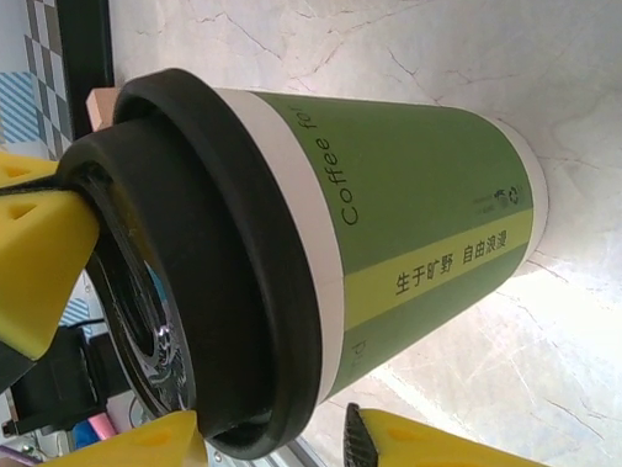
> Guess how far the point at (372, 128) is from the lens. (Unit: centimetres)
Roughly 11.0 cm.
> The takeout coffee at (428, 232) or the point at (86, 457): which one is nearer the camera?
The point at (86, 457).
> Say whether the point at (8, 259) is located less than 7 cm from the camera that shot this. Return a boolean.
False
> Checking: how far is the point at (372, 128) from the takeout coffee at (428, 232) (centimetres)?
Roughly 2.6 cm.
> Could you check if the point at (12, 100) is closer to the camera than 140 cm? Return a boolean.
True
